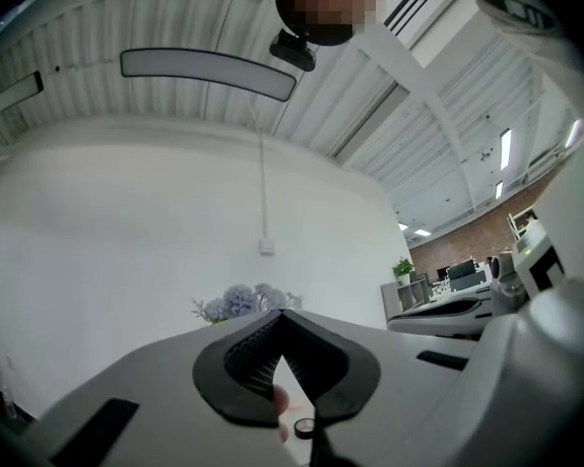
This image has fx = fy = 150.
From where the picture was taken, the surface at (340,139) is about 1.68 m away.
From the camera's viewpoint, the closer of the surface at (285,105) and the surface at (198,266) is the surface at (198,266).
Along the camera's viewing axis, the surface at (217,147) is 1.00 m out.
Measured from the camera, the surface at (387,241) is 1.68 m away.
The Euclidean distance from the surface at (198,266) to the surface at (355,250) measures 1.20 m.
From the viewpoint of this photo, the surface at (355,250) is 1.30 m away.
